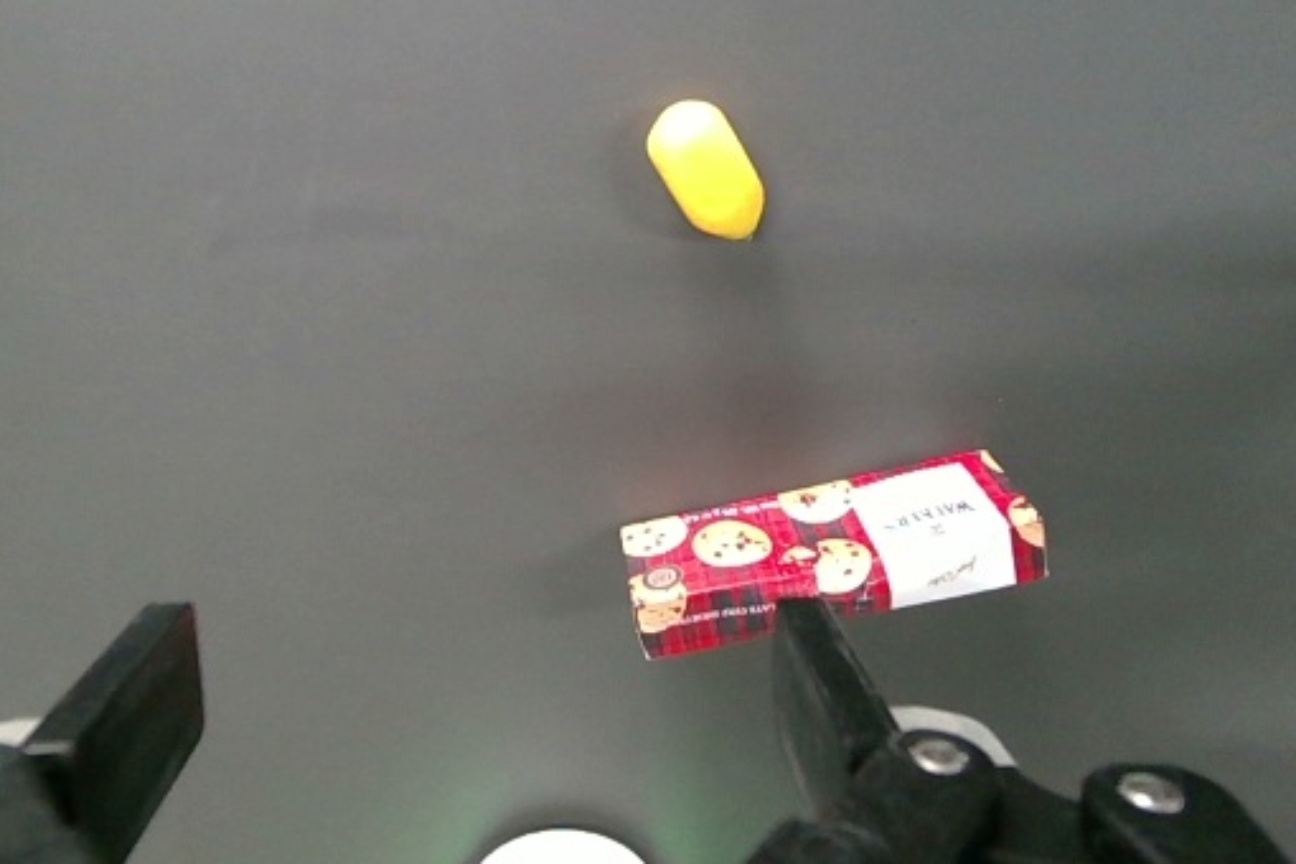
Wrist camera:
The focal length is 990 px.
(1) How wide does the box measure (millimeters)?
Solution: 77 millimetres
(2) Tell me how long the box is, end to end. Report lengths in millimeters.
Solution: 241 millimetres
